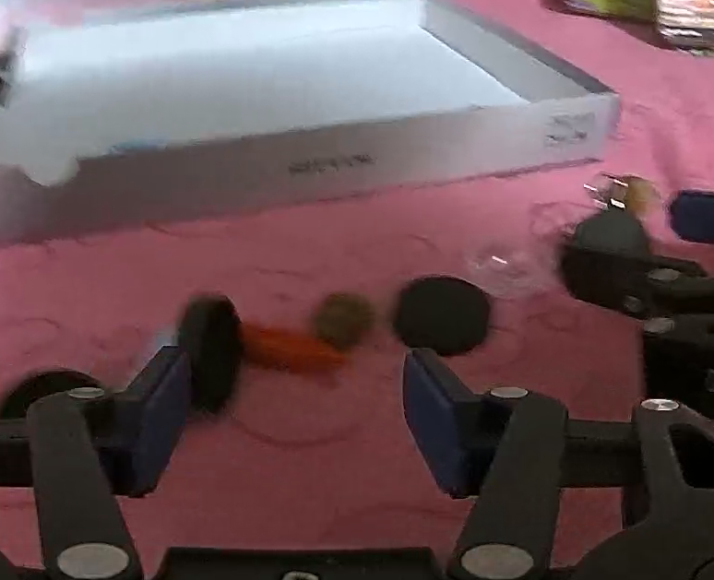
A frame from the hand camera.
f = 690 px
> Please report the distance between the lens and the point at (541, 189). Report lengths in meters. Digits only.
0.313
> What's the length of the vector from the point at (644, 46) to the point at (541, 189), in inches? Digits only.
12.1
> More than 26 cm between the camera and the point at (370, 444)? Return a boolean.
false
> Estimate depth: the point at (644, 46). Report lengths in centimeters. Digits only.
52.4
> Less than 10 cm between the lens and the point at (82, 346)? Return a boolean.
false
